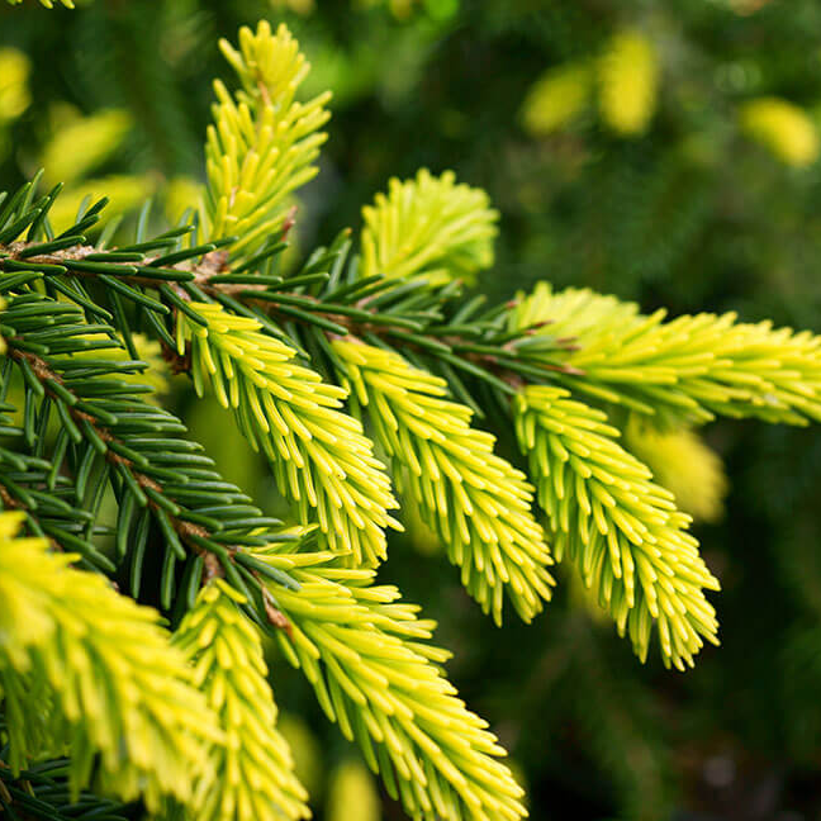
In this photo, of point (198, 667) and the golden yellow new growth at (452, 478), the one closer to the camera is point (198, 667).
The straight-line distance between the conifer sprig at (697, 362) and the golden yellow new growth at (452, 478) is 51 mm.
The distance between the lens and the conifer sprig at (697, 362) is 172 mm.
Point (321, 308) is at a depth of 172 mm.
